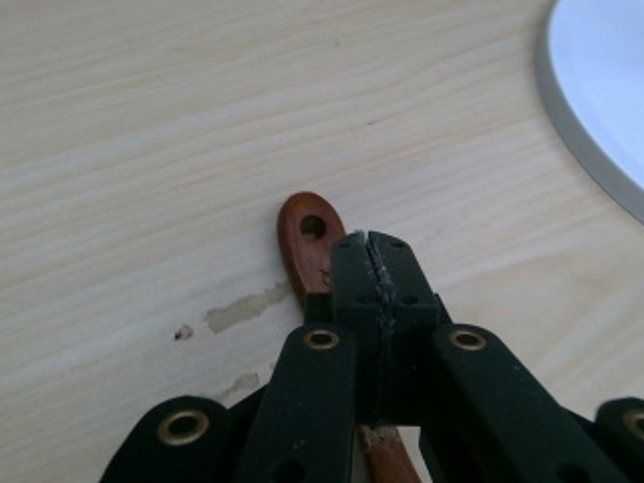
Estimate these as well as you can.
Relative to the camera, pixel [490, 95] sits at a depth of 20.4 cm.
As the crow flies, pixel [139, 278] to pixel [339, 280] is 9.6 cm.
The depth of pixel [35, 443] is 13.0 cm.
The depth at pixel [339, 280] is 8.7 cm.
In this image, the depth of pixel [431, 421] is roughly 7.5 cm.
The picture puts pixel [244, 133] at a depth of 18.6 cm.
